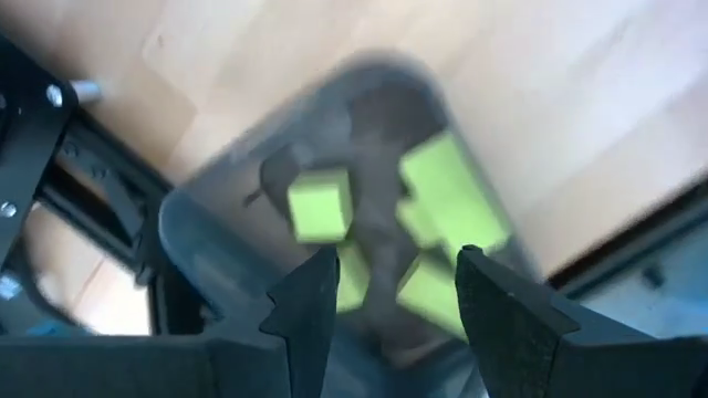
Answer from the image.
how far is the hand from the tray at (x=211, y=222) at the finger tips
16.9 centimeters

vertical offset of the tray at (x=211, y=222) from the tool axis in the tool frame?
down by 3.9 centimeters

